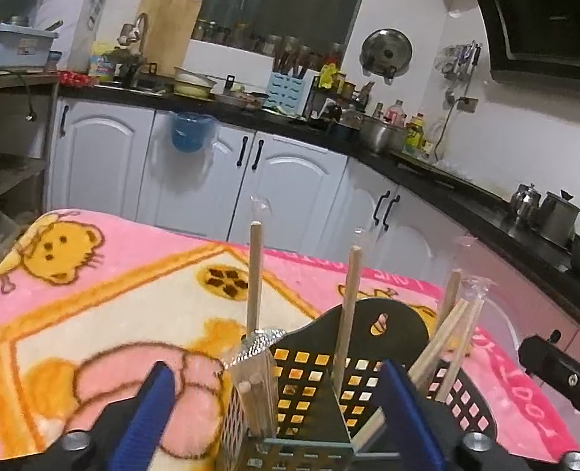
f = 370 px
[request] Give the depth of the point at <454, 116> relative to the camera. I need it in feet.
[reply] Around 5.8 feet.
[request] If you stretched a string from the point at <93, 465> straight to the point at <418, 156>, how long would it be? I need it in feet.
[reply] My estimate is 6.0 feet.
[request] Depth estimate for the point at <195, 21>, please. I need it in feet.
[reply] Roughly 5.6 feet.
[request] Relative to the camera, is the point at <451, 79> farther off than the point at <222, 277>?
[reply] yes
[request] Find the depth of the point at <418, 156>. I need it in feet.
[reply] 5.6 feet, roughly.
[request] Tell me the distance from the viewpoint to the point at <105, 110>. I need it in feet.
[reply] Roughly 4.2 feet from the viewpoint.
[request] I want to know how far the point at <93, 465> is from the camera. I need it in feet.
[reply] It's about 0.2 feet away.
